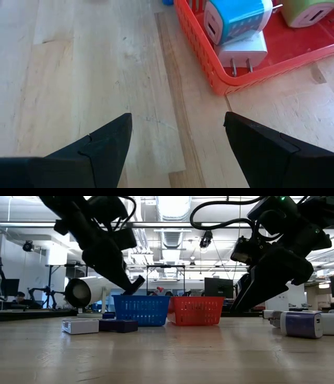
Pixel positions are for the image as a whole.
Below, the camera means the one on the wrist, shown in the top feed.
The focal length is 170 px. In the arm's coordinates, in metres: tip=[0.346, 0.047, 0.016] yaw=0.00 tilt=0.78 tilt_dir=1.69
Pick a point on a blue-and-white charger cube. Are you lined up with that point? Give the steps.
Blue-and-white charger cube: pixel (235, 19)
Spot straight below the gripper: (184, 131)
Gap right in the picture: about 0.036 m
Gap up in the picture: about 0.060 m
Picture right, in the arm's axes = (cos(yaw), sin(yaw)) = (cos(0.00), sin(0.00)) = (1.000, 0.000)
Picture up, in the arm's axes = (-sin(yaw), cos(yaw)) = (0.000, 1.000)
Move = gap right * picture right + gap up * picture up = 0.036 * (1.000, 0.000) + 0.060 * (0.000, 1.000) = (0.036, 0.060) m
Target = tip + move = (0.346, 0.047) + (0.036, 0.060) = (0.382, 0.107) m
Length of the move = sqrt(0.036^2 + 0.060^2) = 0.070 m
Lined up (within 0.02 m)? 0.070 >= 0.02, so no
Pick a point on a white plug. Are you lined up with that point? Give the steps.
White plug: pixel (242, 52)
Spot straight below the gripper: (184, 131)
Gap right in the picture: about 0.047 m
Gap up in the picture: about 0.053 m
Picture right, in the arm's axes = (cos(yaw), sin(yaw)) = (cos(0.00), sin(0.00)) = (1.000, 0.000)
Picture up, in the arm's axes = (-sin(yaw), cos(yaw)) = (0.000, 1.000)
Move = gap right * picture right + gap up * picture up = 0.047 * (1.000, 0.000) + 0.053 * (0.000, 1.000) = (0.047, 0.053) m
Target = tip + move = (0.346, 0.047) + (0.047, 0.053) = (0.393, 0.100) m
Length of the move = sqrt(0.047^2 + 0.053^2) = 0.071 m
Lined up (within 0.02 m)? 0.071 >= 0.02, so no
